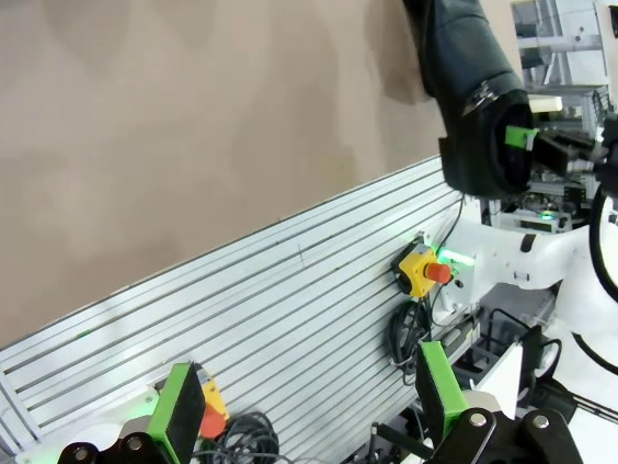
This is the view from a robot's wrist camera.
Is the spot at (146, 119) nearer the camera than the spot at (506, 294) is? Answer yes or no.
Yes

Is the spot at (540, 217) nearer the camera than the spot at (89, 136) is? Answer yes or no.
No

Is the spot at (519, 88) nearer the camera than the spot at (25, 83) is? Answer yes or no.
No

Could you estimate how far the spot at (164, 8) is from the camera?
317 mm

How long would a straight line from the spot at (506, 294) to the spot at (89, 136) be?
3267 mm

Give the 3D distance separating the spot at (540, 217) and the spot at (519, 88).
2563 mm

